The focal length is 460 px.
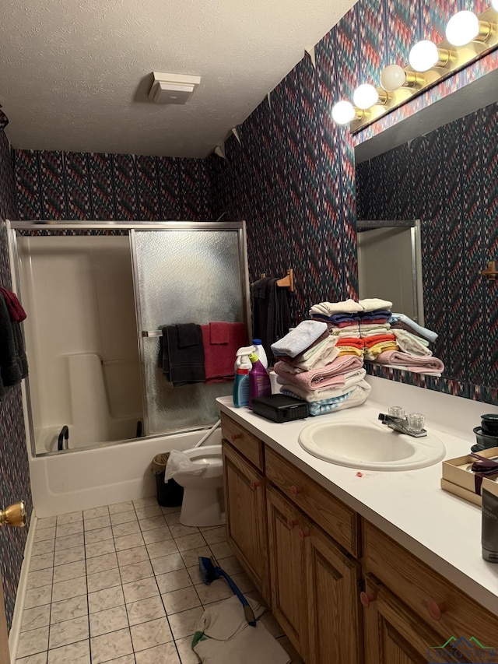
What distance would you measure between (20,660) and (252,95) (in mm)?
2860

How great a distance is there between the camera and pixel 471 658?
2.50ft

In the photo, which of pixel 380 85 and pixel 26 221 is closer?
pixel 380 85

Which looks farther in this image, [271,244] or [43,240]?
[43,240]

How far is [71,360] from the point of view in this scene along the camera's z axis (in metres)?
3.62

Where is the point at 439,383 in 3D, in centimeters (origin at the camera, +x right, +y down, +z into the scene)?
(64, 17, 154)

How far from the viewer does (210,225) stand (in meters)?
3.02

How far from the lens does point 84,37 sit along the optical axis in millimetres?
1993

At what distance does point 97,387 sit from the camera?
367 centimetres

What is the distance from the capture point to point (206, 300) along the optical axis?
9.98ft

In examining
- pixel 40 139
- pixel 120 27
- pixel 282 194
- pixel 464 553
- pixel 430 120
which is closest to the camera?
pixel 464 553

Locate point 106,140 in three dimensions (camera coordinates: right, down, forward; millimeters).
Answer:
(-990, -1334, 3207)

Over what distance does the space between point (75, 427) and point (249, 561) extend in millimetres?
2191

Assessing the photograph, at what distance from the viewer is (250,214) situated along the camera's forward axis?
3053 millimetres

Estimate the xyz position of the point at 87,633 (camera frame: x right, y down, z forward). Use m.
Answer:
(-0.64, 1.19, 1.82)

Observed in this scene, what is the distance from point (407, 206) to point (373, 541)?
1140 mm

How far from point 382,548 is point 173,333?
208cm

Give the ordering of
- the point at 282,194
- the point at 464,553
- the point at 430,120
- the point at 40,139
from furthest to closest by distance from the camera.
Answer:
1. the point at 40,139
2. the point at 282,194
3. the point at 430,120
4. the point at 464,553

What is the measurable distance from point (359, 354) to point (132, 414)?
7.97 feet

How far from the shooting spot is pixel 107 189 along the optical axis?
3512 millimetres

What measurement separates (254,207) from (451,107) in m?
1.65

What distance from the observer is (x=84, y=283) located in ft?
12.1

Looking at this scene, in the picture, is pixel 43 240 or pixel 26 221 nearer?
pixel 26 221
